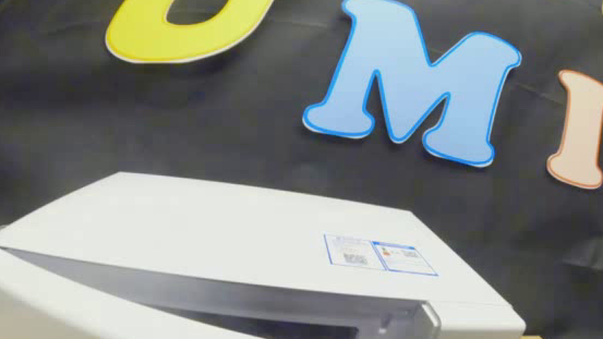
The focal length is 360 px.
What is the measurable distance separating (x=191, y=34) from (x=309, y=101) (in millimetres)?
260

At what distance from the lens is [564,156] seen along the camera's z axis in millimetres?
593

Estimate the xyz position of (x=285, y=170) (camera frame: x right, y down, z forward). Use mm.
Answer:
(-28, 1, 592)

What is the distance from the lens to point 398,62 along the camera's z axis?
0.59 m

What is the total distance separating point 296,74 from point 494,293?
0.50 metres

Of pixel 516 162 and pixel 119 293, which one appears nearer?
pixel 119 293

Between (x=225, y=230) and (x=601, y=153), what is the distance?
31.51 inches

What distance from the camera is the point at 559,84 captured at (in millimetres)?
596

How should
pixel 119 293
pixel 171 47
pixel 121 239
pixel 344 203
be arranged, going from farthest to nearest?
pixel 171 47 > pixel 344 203 > pixel 121 239 > pixel 119 293

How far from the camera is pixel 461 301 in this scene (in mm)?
208

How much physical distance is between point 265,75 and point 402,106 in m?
0.24

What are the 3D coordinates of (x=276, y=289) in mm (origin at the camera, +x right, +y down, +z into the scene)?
(-18, 81, 202)

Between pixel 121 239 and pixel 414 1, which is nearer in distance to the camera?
pixel 121 239

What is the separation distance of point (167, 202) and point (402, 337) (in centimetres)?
27.5

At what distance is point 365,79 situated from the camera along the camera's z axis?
1.955 feet

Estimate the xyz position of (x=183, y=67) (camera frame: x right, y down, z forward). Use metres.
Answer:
(-0.209, -0.210, 0.559)

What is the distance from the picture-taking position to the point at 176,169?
566 millimetres

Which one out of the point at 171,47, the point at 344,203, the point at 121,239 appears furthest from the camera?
the point at 171,47

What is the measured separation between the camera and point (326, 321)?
0.681 feet

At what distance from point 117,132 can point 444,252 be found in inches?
21.46

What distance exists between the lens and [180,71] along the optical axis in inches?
22.00

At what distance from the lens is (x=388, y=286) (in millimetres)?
221

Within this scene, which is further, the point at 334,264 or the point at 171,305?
the point at 334,264
